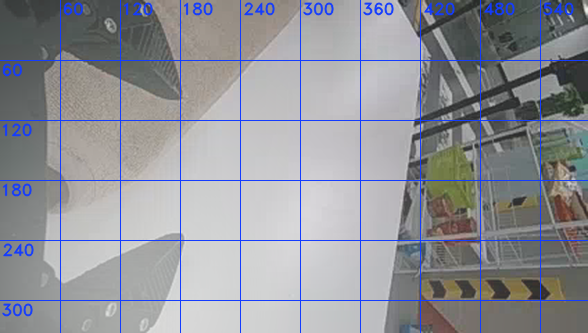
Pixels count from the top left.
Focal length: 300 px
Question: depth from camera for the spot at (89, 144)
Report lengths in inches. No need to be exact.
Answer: ~8 inches

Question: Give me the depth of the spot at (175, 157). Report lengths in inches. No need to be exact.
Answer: ~10 inches

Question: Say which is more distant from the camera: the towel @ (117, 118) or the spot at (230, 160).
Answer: The spot at (230, 160)

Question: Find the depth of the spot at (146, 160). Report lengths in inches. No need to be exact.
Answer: ~9 inches

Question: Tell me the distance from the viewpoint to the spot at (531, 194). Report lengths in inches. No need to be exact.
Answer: ~83 inches

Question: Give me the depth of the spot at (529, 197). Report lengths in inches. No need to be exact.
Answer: ~83 inches

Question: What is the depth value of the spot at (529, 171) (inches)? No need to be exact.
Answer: ~81 inches

